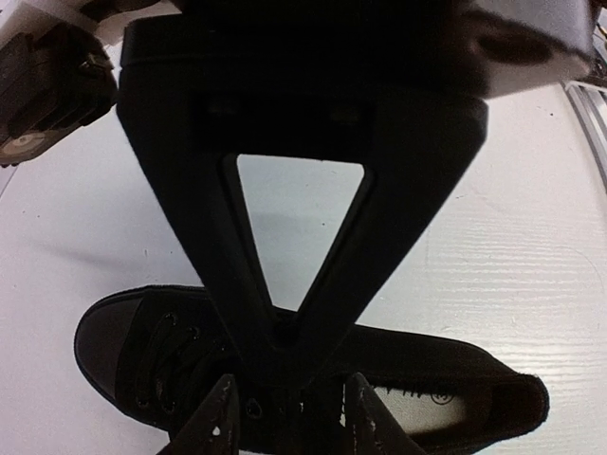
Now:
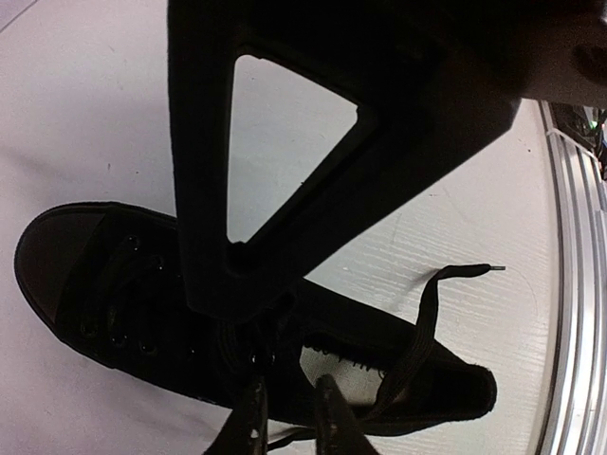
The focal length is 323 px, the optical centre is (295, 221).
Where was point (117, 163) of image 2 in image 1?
[152, 248]
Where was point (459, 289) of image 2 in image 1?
[509, 287]
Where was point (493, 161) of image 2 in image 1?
[516, 139]
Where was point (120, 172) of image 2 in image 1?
[157, 255]
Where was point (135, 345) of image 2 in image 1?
[183, 409]
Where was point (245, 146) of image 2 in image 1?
[263, 203]
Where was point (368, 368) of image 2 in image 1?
[419, 394]
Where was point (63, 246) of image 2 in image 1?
[111, 333]
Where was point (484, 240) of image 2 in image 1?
[525, 226]
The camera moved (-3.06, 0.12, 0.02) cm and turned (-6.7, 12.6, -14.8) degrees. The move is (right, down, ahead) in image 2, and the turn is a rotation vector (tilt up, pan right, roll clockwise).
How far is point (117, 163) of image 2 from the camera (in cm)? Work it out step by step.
Same point in image 1: (152, 248)
Lens distortion: too large to triangulate
Estimated depth ~ 20.4 cm
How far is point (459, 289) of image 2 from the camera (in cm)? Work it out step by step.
Same point in image 1: (509, 287)
Lens distortion: too large to triangulate
Estimated depth ~ 20.0 cm
